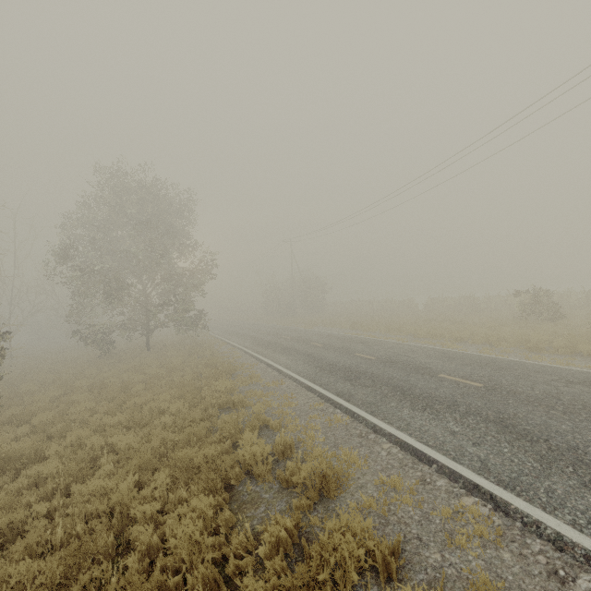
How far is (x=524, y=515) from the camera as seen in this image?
4145 millimetres

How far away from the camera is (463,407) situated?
741 cm

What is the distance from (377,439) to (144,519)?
481 centimetres

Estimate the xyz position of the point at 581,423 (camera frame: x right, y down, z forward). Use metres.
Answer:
(5.83, 2.61, 6.03)

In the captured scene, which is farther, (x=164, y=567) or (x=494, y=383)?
(x=494, y=383)

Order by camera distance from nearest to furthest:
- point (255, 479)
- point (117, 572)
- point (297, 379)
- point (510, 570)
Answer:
1. point (510, 570)
2. point (117, 572)
3. point (255, 479)
4. point (297, 379)

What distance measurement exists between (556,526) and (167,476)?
247 inches

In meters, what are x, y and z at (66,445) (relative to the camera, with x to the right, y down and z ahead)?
(-6.02, 3.96, 7.79)

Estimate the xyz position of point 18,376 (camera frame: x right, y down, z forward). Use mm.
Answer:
(-17095, 4995, 18266)

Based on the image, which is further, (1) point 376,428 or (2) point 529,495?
(1) point 376,428

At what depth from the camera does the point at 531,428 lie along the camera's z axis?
6102 mm

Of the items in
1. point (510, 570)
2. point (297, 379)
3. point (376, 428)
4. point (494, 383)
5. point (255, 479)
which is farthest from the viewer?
point (297, 379)

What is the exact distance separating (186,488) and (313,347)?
12239 mm

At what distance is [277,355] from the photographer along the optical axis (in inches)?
656

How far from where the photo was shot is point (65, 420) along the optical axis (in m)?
9.93

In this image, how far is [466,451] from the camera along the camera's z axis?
18.7ft

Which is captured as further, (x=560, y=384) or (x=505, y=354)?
(x=505, y=354)

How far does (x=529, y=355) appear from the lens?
1208cm

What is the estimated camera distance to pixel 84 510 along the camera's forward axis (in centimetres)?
537

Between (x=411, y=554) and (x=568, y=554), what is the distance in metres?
1.84

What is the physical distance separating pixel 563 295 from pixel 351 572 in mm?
26370

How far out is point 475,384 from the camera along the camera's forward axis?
8766mm
